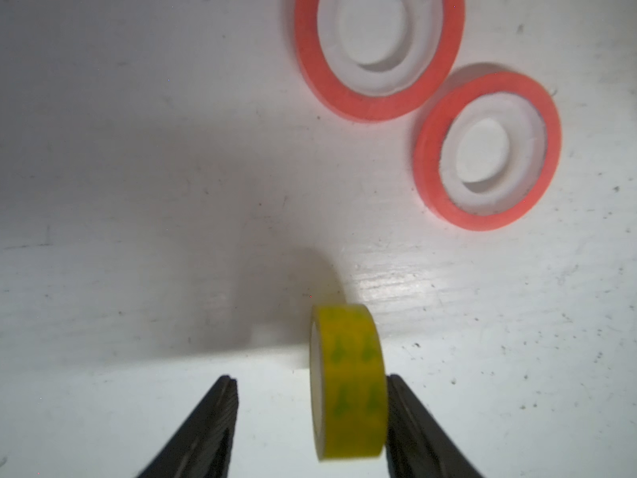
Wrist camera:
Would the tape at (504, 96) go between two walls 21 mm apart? no
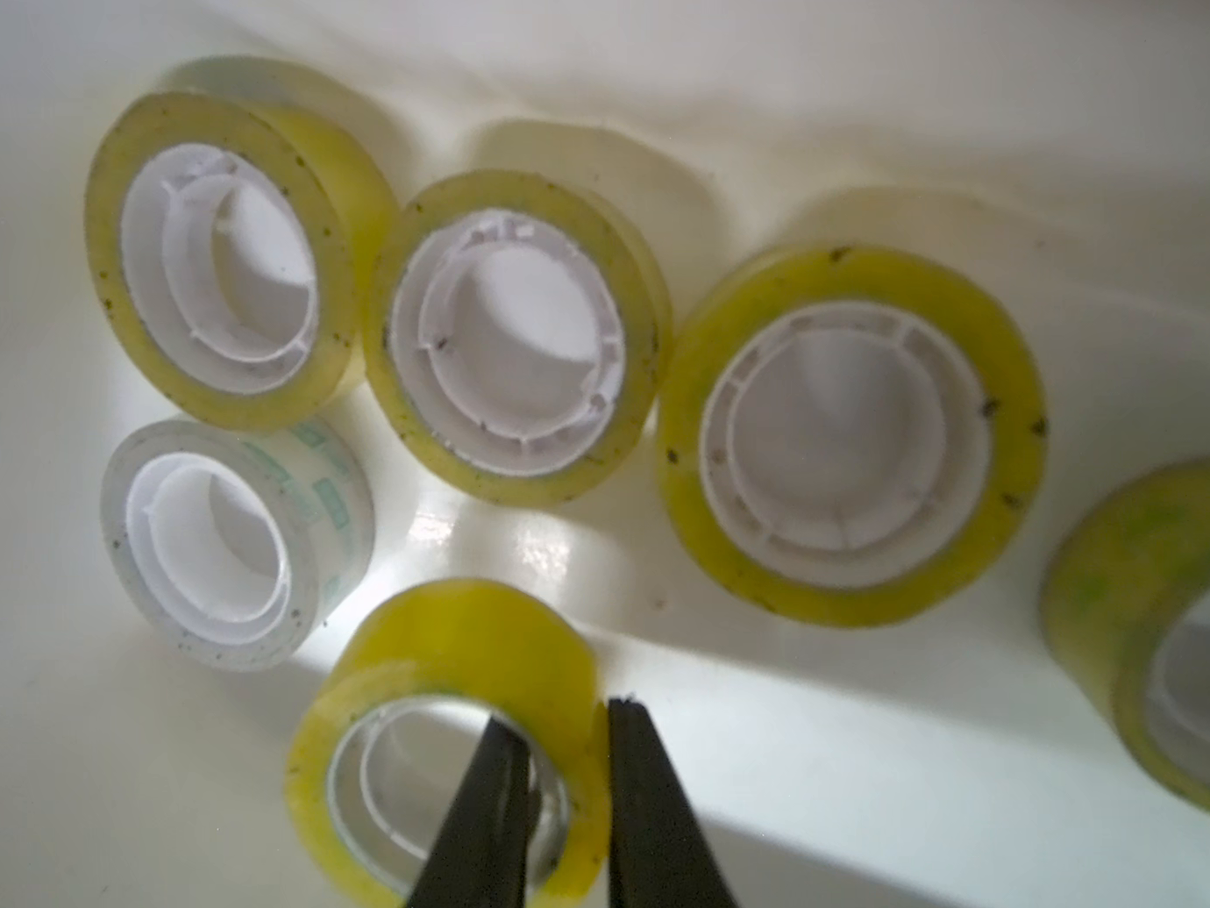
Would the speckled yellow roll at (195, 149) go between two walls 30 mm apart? no
